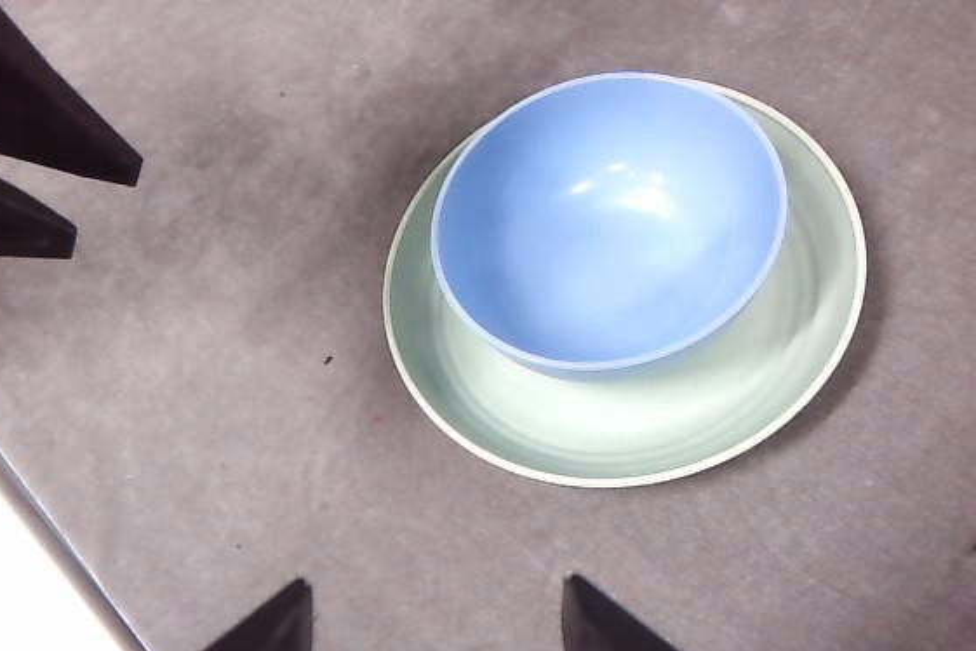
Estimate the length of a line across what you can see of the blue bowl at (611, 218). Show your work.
True size ≈ 13.5 cm
Edges: (450, 300), (769, 141)
Size in pixels = √((769 − 450)² + (300 − 141)²) = 356 px
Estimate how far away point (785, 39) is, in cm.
38.5
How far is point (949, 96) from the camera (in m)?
0.35
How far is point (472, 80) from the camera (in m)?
0.43
